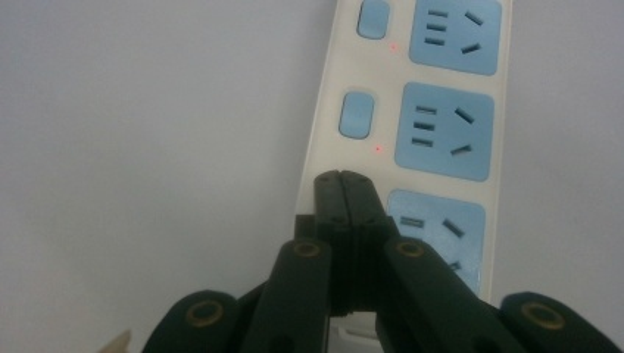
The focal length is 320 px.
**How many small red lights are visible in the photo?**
There are two small red lights visible.

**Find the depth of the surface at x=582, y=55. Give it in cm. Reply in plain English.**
The depth is 16.2 centimeters.

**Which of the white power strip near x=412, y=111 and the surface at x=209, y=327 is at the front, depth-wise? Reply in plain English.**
The surface at x=209, y=327 is closer to the camera.

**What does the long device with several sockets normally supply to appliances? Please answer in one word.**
Electricity

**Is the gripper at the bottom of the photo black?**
Yes, it is black.

